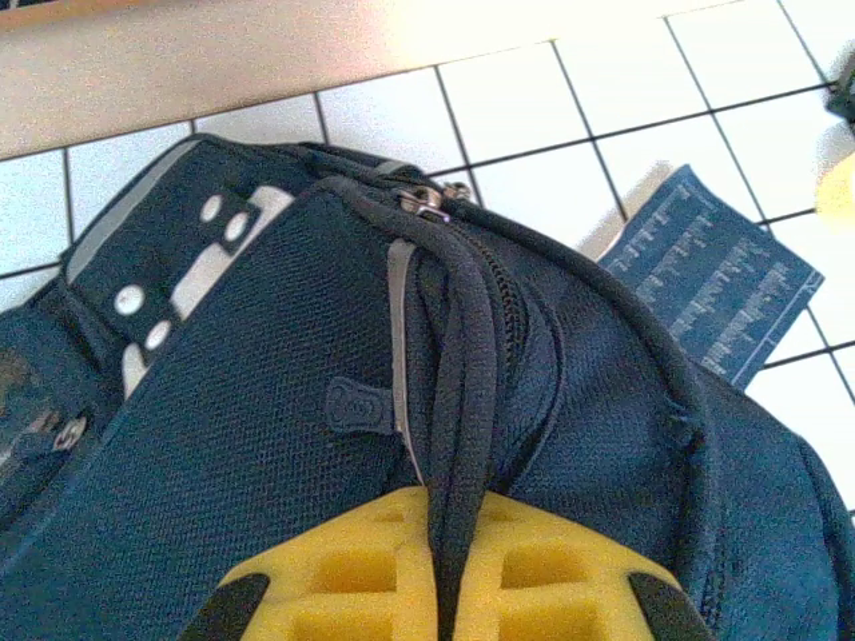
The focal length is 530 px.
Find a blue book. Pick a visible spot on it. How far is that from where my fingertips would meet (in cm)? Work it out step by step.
Where the fingertips would meet: pixel (432, 515), depth ≈ 9.4 cm
Blue book: pixel (728, 290), depth ≈ 36.0 cm
Ahead = object depth − fingertip depth = 36.0 − 9.4 = 26.6 cm
Right of the fingertips ≈ 20.7 cm
Down from the fingertips ≈ -5.7 cm
Total distance = √(ahead² + right² + down²) = √(26.6² + 20.7² + (-5.7)²) = 34.2 cm
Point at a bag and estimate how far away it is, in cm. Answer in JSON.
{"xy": [458, 370], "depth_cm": 7.8}
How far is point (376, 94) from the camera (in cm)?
41.9
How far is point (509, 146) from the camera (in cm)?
40.5
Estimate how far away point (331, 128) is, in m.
0.411
